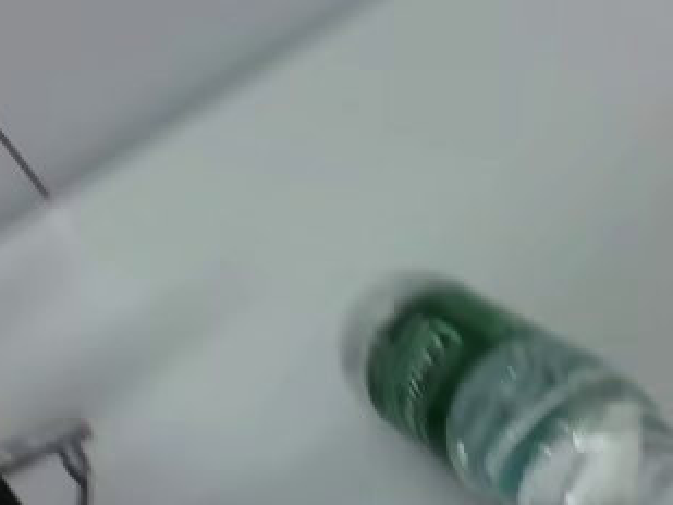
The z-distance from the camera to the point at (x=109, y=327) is 680 millimetres.
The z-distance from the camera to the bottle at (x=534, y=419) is 405 millimetres.
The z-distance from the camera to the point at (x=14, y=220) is 837 millimetres.
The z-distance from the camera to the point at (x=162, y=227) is 743 millimetres.
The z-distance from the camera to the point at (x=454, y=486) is 475 millimetres.
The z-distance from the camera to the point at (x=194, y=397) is 594 millimetres.
